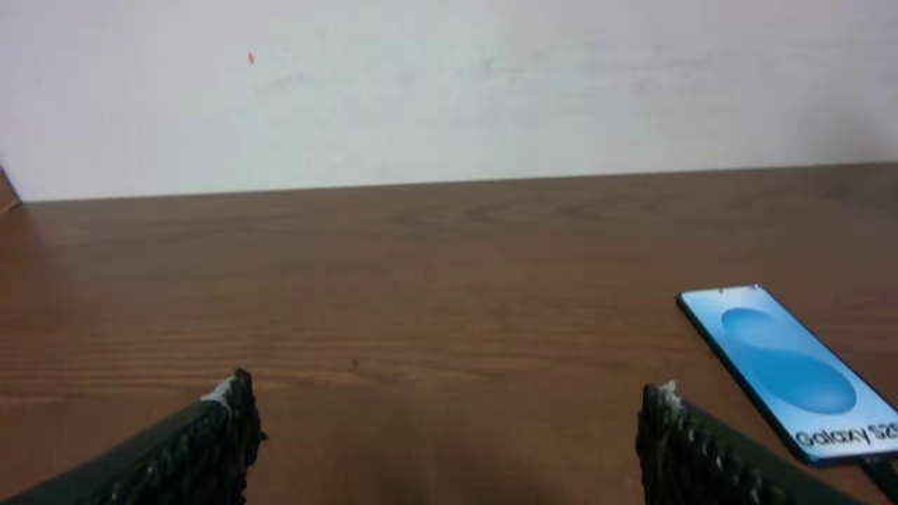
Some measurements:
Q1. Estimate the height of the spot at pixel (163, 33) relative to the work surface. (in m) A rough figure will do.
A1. 0.20m.

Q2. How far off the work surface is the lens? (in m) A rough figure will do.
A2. 0.24m.

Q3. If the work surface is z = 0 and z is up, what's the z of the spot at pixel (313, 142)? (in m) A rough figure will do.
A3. 0.06m.

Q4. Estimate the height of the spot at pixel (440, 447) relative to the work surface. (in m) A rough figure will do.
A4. 0.00m.

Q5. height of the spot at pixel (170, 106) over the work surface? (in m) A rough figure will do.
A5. 0.11m.

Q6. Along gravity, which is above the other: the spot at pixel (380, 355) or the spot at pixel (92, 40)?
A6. The spot at pixel (92, 40).

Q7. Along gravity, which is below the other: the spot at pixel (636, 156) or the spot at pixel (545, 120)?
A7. The spot at pixel (636, 156).

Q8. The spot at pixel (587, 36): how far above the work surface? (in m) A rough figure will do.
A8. 0.17m.

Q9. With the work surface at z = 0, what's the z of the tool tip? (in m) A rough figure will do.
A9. 0.16m.

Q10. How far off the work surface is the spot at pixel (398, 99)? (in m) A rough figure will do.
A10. 0.11m.

